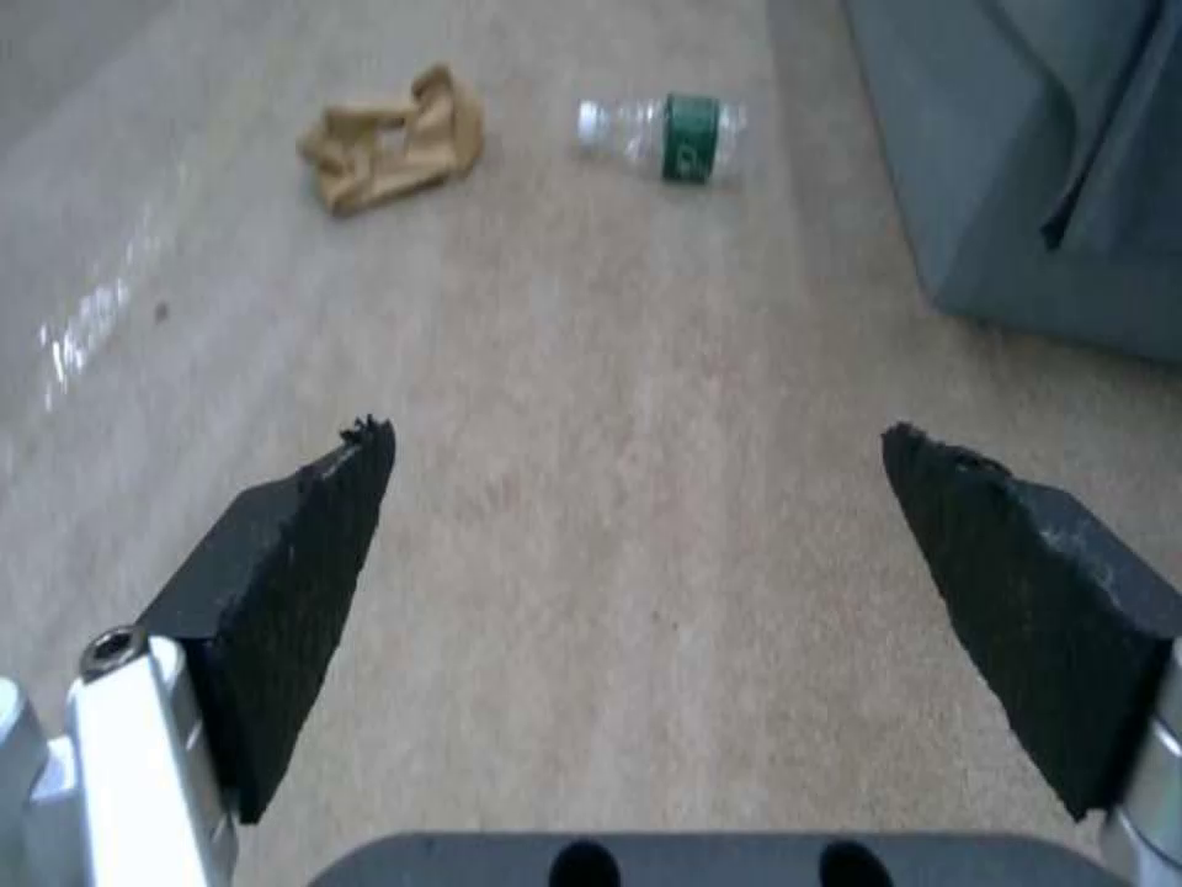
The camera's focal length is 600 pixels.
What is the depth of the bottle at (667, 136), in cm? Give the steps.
Actual span ~ 16.8 cm
Edge pixels: (578, 129), (741, 143)
Span in pixels = sqrt((741 - 578)**2 + (143 - 129)**2) = 164 px
Distance from the camera = focal length * actual span / span in pixels = 600 * 16.8 / 164 = 61.5 cm
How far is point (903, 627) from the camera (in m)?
0.395
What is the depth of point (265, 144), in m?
0.604
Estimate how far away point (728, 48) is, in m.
0.821
